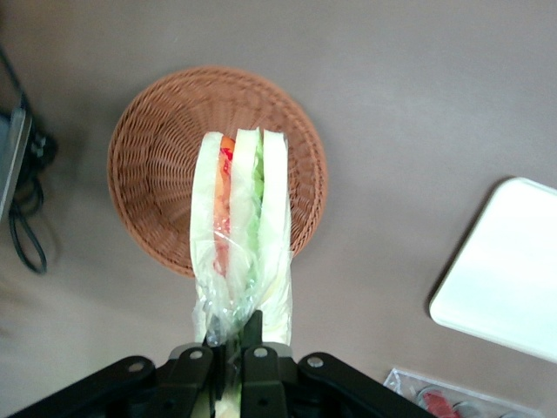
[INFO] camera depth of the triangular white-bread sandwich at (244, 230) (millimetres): 156
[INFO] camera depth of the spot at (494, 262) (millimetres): 538
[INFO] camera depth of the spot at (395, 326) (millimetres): 583
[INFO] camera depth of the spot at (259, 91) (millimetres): 408
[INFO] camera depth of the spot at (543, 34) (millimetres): 435
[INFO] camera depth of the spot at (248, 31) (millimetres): 438
